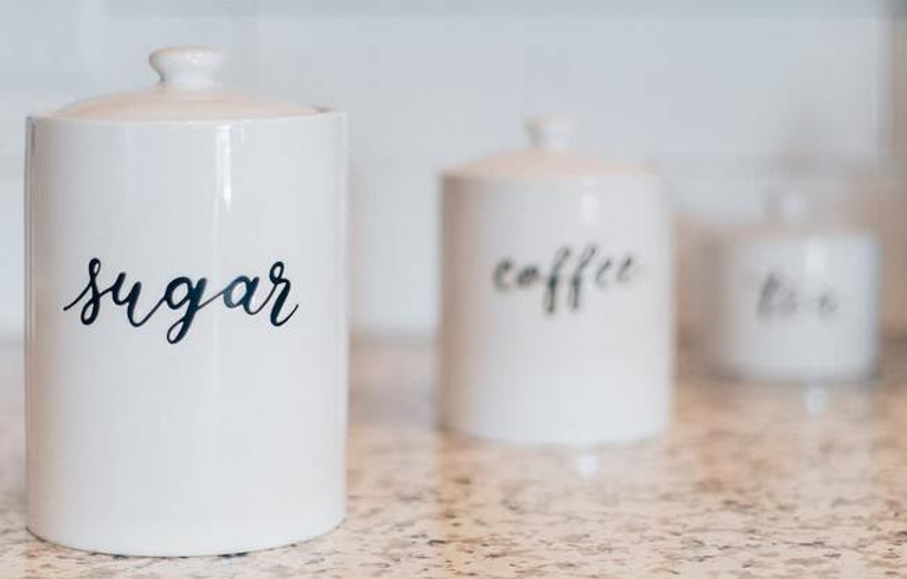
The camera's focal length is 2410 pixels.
Measured point to point, the white ceramic canister at (184, 319) and the canister lid at (182, 93) are 87 millimetres apart.
The camera sees the white ceramic canister at (184, 319) at a depth of 897 millimetres.
Relative to the camera, the lid knob at (187, 66) sits at a depth of 921 millimetres.
The canister lid at (182, 93) sits 915 millimetres from the camera.
